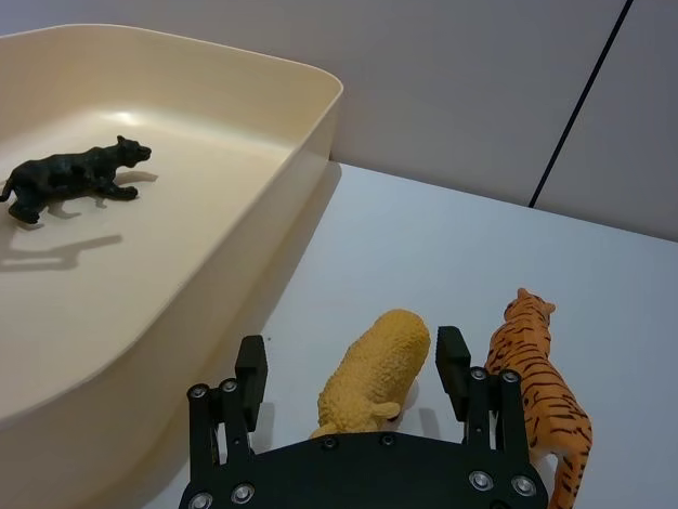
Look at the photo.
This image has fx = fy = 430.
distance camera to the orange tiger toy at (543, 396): 168 millimeters
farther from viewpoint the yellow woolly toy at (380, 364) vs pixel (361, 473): the yellow woolly toy at (380, 364)
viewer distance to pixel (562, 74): 340 millimeters
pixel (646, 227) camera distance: 407 millimeters
